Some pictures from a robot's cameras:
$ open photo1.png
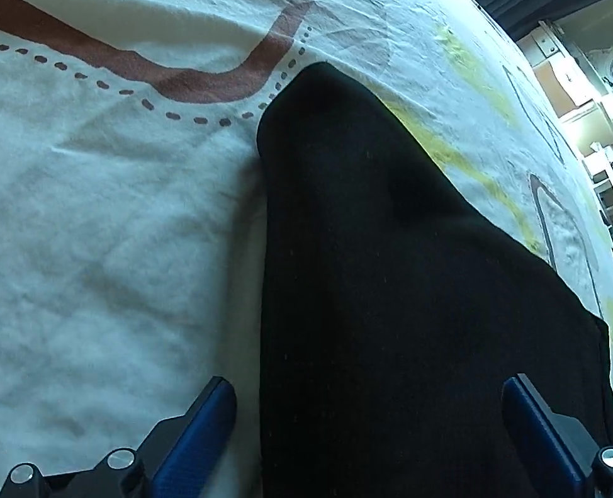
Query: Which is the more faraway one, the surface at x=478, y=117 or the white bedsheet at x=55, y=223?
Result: the surface at x=478, y=117
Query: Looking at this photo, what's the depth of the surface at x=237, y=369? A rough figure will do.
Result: about 0.12 meters
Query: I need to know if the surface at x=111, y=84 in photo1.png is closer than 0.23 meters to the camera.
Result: yes
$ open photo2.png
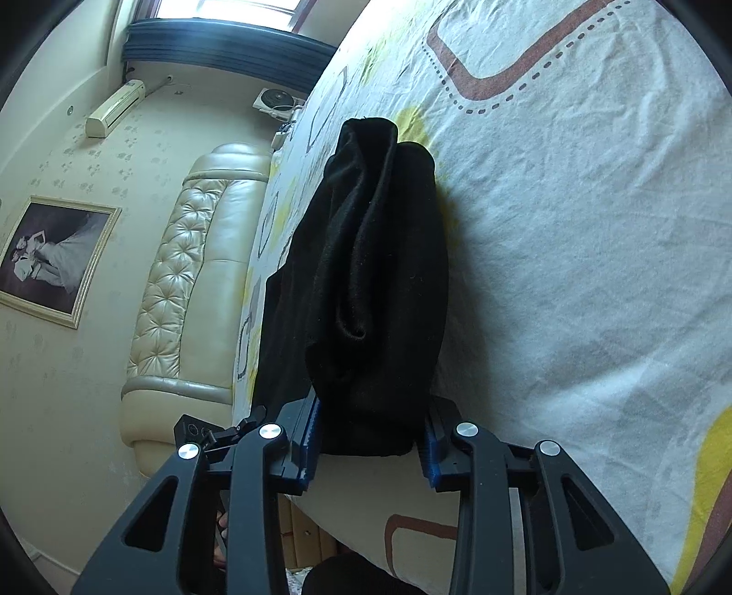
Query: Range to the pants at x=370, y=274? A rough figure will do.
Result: about 0.11 meters
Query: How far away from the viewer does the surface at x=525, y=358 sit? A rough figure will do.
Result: about 0.10 meters
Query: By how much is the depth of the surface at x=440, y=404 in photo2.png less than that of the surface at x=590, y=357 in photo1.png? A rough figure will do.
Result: 0.11 meters
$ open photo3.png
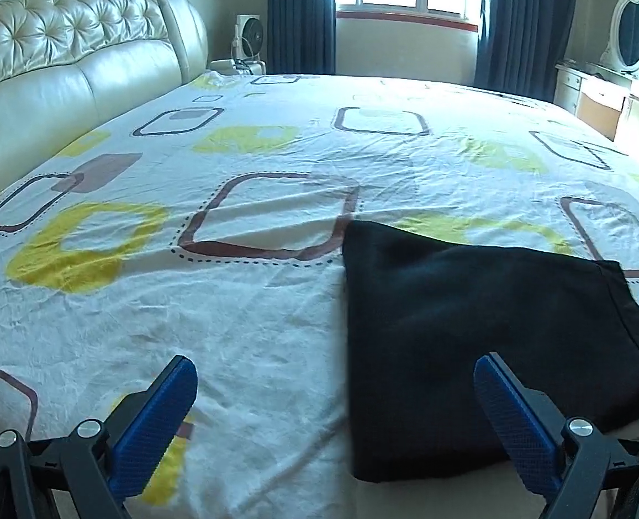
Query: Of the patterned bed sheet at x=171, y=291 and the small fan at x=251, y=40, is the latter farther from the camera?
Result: yes
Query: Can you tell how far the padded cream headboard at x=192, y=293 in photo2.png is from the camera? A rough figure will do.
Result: about 1.11 meters
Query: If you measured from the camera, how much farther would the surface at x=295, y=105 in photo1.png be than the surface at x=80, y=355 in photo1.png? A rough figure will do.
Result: about 0.05 meters
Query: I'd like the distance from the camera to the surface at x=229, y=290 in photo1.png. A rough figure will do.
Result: about 0.13 meters
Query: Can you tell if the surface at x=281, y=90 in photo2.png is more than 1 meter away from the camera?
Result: yes
